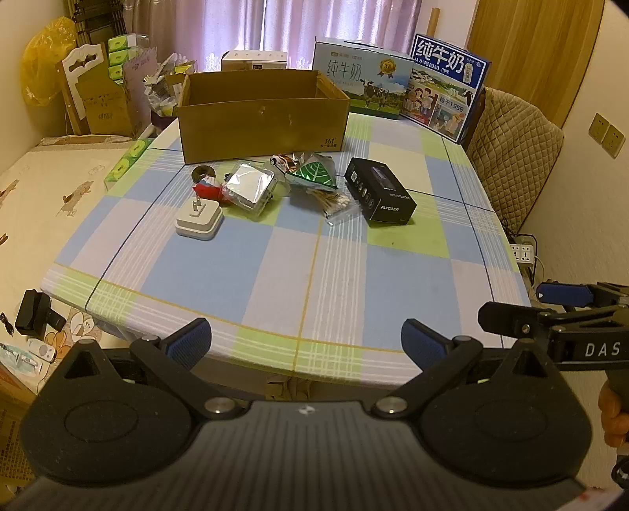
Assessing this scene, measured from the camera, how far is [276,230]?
1.424 feet

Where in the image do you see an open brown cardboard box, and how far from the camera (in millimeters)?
[263,126], 510 millimeters

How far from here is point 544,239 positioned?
809 mm

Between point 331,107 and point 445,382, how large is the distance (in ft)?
1.788

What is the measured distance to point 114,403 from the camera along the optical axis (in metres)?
0.051

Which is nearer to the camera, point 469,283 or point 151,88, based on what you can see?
point 469,283

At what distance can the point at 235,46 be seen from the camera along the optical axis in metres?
1.388

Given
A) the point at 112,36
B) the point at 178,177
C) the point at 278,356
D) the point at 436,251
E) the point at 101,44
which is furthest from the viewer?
the point at 112,36

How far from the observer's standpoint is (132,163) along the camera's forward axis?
2.607 ft

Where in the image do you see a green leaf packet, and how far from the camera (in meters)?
[315, 173], 0.447 meters

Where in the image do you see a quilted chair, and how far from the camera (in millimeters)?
(515, 157), 795 millimeters

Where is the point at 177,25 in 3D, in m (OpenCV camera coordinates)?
(-0.783, -1.361, 1.261)

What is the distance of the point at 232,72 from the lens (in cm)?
57.8

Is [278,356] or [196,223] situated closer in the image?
[278,356]

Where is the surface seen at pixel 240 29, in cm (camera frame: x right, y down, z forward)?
(-38.3, -127.2, 130.8)

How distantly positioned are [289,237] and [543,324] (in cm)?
35.3

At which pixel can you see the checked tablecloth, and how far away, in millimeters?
(315, 271), 392 millimeters

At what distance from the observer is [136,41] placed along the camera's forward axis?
3.403 feet

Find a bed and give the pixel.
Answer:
[39,197]

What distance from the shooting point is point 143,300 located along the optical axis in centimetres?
32.5

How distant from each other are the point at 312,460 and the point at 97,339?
0.695 m

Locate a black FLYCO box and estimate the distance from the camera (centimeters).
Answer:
(379,190), 44.4 centimeters

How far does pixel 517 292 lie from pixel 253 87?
710 millimetres
